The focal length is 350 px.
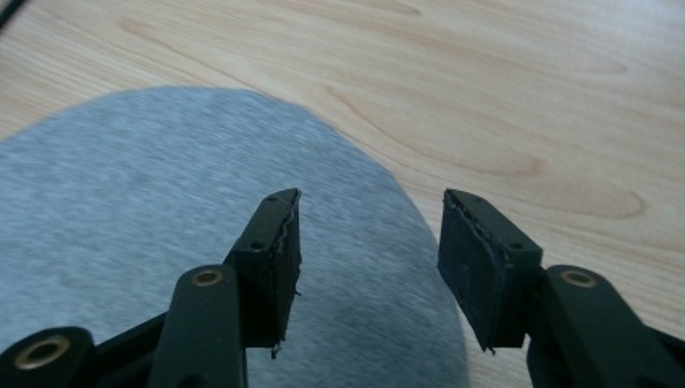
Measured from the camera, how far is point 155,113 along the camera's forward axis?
0.514 ft

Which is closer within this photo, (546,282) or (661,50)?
(546,282)

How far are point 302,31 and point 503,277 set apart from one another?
151 millimetres

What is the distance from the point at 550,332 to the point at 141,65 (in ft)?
0.643

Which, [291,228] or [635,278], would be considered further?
[635,278]

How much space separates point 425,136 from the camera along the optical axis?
0.154 m

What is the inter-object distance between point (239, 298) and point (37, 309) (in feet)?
0.425

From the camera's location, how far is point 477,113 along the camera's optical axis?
0.156m

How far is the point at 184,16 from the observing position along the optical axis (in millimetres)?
180

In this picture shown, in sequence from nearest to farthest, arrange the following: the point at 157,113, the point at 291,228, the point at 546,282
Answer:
1. the point at 546,282
2. the point at 291,228
3. the point at 157,113

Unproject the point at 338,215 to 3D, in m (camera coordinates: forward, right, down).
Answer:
(0.143, -0.001, 0.009)

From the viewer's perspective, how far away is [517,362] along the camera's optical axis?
0.411 ft

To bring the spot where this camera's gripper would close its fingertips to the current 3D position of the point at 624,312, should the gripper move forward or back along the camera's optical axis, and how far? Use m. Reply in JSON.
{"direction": "back", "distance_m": 0.056}

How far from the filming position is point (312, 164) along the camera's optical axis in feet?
0.482

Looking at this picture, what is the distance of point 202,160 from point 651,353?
148 millimetres

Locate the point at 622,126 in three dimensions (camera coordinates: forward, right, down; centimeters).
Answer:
(15.1, 12.2, -2.9)

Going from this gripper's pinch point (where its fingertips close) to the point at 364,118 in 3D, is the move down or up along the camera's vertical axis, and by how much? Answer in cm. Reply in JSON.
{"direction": "up", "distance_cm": 4.0}

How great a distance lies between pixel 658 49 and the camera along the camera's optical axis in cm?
16.1

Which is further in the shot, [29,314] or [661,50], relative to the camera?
[661,50]

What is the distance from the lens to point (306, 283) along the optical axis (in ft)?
0.447

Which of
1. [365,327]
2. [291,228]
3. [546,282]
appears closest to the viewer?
[546,282]

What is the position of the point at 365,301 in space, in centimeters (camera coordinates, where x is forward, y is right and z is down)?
(13.2, 0.9, 4.1)

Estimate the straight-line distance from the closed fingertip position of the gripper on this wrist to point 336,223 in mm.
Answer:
33

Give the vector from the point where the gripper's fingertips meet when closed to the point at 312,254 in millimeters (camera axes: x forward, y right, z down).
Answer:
(27, -20, 18)

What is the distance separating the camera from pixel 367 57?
0.167 meters

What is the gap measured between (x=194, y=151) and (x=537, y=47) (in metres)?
0.164

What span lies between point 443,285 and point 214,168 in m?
0.104
